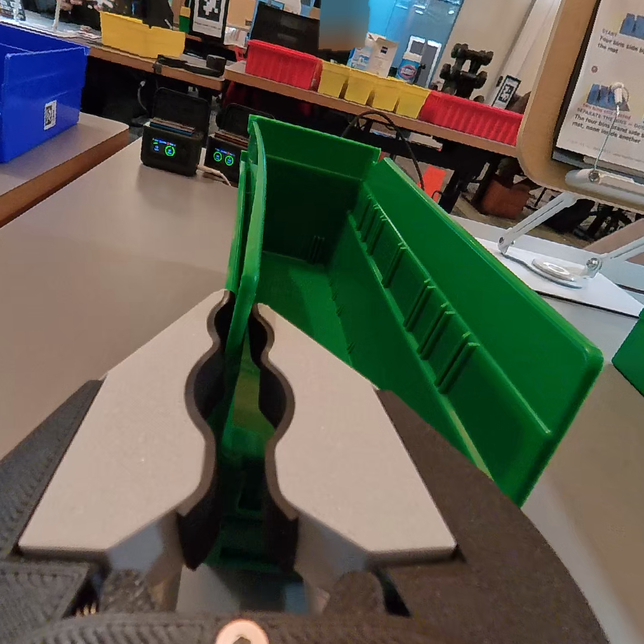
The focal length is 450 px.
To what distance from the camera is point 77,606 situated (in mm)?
52

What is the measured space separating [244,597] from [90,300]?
224mm

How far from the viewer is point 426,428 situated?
0.089 meters

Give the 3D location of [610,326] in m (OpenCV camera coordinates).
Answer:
(0.325, 0.007, 0.588)

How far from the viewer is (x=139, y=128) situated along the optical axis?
1925 mm

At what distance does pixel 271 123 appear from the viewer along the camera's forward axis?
334 millimetres

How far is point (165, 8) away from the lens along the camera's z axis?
7.145 feet

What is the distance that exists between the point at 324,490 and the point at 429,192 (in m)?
3.576

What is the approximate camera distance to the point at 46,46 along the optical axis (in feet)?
1.967

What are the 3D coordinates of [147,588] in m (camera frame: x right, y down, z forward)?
(-0.023, 0.035, 0.055)

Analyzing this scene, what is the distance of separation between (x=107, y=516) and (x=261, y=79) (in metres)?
1.845

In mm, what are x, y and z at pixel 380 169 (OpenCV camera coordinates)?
(37, -105, 329)

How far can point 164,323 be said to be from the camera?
0.306m

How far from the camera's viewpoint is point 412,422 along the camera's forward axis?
0.293 ft

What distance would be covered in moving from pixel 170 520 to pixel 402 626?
0.112ft

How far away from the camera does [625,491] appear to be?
0.319m
